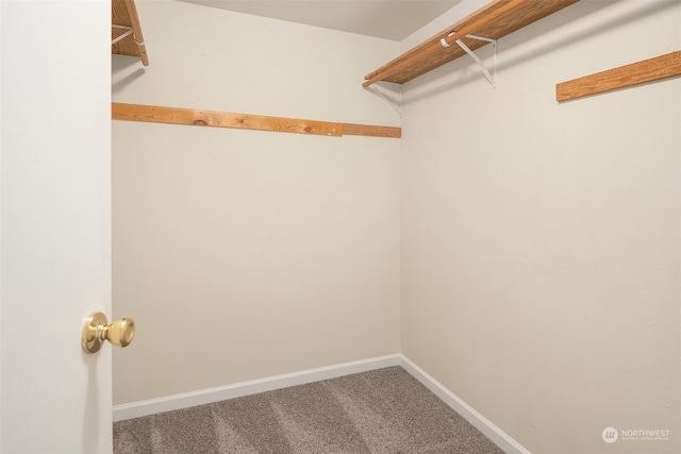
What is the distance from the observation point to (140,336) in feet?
7.40

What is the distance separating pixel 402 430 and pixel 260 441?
844 millimetres

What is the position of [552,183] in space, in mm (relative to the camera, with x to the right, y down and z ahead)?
(1026, -211, 1686)

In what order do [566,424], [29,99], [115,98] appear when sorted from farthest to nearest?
1. [115,98]
2. [566,424]
3. [29,99]

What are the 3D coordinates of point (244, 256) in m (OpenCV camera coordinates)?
(-0.68, 0.21, 2.48)

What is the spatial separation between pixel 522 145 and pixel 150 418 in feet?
9.03

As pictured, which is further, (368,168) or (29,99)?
(368,168)

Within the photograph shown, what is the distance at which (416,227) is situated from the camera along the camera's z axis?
2715mm

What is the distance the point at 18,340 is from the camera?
46cm

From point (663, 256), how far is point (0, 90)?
6.10 feet

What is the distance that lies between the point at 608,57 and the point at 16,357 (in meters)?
2.04

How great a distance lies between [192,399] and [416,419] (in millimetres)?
1488

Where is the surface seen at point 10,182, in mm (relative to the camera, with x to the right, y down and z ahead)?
(-419, -57, 443)

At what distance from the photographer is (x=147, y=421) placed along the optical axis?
219 centimetres

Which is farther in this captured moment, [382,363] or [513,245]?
[382,363]

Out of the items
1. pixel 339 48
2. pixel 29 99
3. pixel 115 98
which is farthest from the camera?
pixel 339 48

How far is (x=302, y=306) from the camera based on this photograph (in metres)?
2.65

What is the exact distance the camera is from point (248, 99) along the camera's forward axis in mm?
2451

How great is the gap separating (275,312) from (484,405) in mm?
1500

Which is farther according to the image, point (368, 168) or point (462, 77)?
point (368, 168)

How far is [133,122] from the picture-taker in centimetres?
219

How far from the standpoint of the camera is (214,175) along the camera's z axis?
238 cm

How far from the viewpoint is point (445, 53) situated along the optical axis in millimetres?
2166
